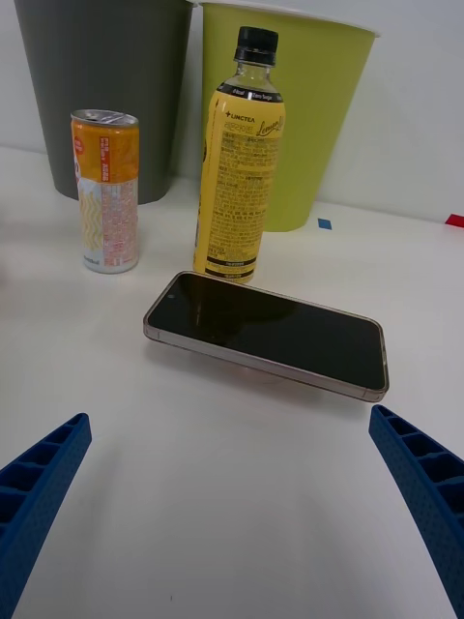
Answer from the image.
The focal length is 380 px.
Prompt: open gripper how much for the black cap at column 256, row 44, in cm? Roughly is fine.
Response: It's about 3 cm across.

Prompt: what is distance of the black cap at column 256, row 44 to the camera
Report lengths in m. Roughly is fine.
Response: Roughly 0.27 m from the viewpoint.

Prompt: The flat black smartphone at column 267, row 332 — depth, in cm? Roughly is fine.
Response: Estimated at 26 cm.

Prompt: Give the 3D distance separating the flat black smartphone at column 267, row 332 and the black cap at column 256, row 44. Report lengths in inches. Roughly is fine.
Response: The distance is about 8 in.

